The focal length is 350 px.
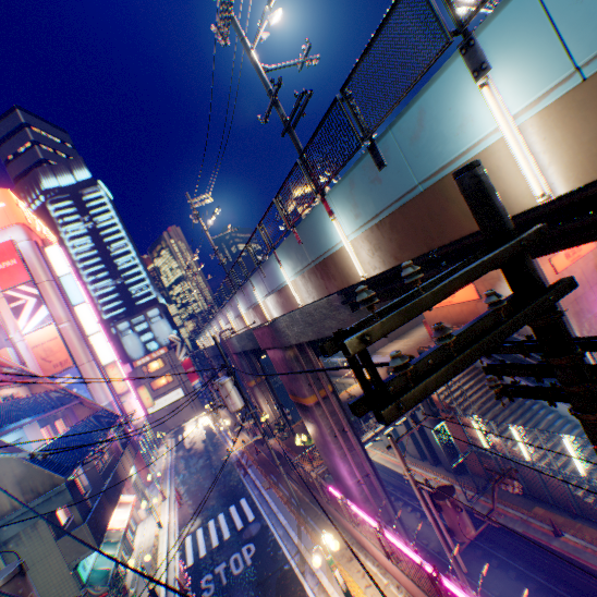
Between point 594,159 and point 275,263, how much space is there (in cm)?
1133

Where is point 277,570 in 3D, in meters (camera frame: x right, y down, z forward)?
(-0.93, 11.57, 14.75)

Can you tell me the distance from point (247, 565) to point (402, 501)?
47.6 ft

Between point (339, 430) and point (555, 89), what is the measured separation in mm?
16051

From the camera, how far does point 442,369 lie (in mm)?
2086

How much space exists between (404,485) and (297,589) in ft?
54.8

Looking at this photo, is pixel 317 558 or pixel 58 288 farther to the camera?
pixel 58 288

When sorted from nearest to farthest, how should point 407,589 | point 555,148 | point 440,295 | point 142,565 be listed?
point 440,295
point 555,148
point 407,589
point 142,565

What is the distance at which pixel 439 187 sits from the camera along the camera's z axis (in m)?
6.50

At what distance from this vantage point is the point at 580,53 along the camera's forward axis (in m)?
4.14

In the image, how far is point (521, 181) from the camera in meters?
5.30

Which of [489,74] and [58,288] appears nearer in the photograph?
[489,74]

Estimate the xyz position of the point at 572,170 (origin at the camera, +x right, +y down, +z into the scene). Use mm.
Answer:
(3550, -1664, 4719)

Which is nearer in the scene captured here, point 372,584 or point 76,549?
point 372,584

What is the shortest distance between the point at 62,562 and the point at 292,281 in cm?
1461

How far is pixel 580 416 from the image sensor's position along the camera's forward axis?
8.78ft

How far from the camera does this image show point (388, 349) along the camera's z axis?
127 ft

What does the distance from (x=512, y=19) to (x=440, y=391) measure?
22.5 m

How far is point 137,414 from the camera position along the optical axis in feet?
117

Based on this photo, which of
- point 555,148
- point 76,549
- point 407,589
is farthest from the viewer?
point 76,549

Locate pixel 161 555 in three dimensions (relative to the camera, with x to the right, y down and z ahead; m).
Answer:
(-7.97, 14.92, 19.83)

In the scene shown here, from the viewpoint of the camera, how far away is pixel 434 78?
5.66 m

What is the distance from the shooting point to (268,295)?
1756 cm
